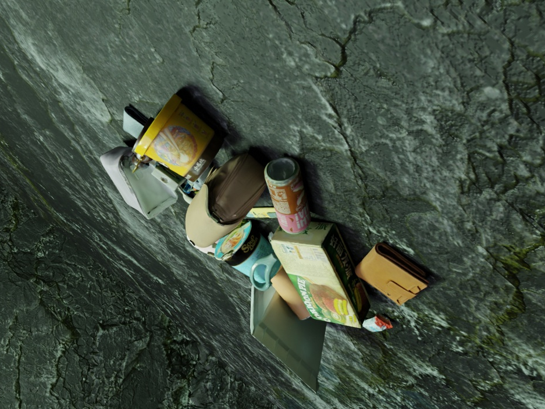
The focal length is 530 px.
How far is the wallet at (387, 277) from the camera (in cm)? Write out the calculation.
Edge pixels: (365, 255), (418, 293)
Real size: about 11.2 cm
Apparent size = sqrt((418 - 365)^2 + (293 - 255)^2) = 65 px
Distance from the camera = focal length * real size / apparent size = 530 * 11.2 / 65 = 91.3 cm
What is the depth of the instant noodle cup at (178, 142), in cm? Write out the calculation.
Edge pixels: (152, 119), (208, 166)
Real size: about 12.4 cm
Apparent size = sqrt((208 - 152)^2 + (166 - 119)^2) = 73 px
Distance from the camera = focal length * real size / apparent size = 530 * 12.4 / 73 = 90.0 cm
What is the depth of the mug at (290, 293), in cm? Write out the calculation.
Edge pixels: (276, 272), (304, 319)
Real size: about 12.4 cm
Apparent size = sqrt((304 - 276)^2 + (319 - 272)^2) = 55 px
Distance from the camera = focal length * real size / apparent size = 530 * 12.4 / 55 = 119.5 cm
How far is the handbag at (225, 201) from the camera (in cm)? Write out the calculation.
Edge pixels: (255, 159), (189, 241)
Real size: about 18.7 cm
Apparent size = sqrt((255 - 189)^2 + (241 - 159)^2) = 105 px
Distance from the camera = focal length * real size / apparent size = 530 * 18.7 / 105 = 94.4 cm
